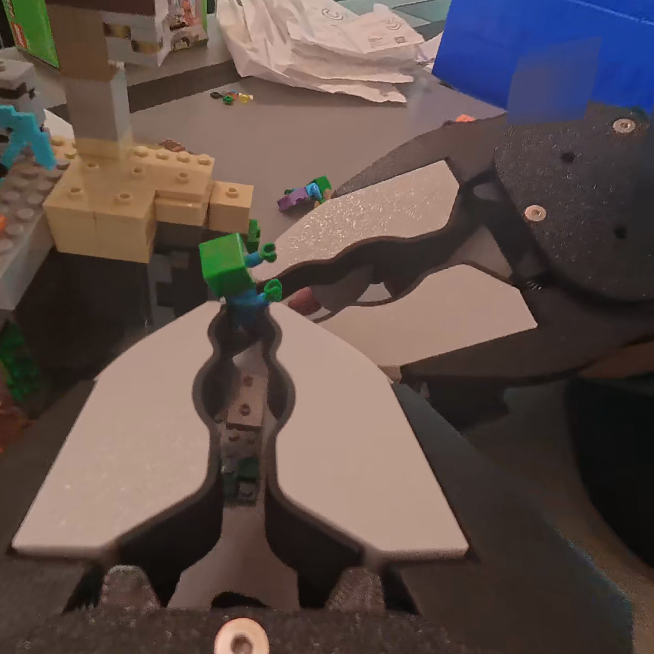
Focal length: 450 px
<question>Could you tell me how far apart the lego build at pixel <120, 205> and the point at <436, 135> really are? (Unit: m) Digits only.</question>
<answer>0.113</answer>
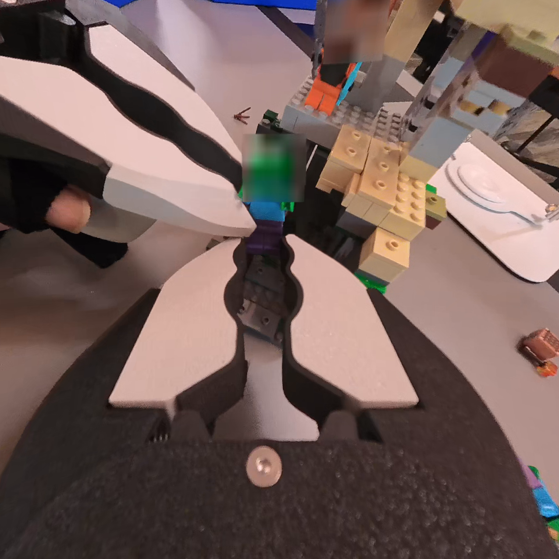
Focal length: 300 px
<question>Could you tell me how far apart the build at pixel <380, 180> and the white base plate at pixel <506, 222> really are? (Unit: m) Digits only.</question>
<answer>0.283</answer>
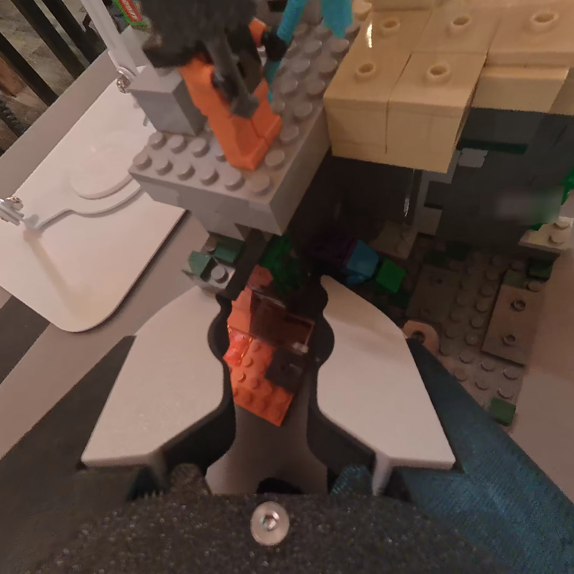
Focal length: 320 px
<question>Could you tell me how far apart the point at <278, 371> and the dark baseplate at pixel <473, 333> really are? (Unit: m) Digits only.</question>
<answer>0.087</answer>
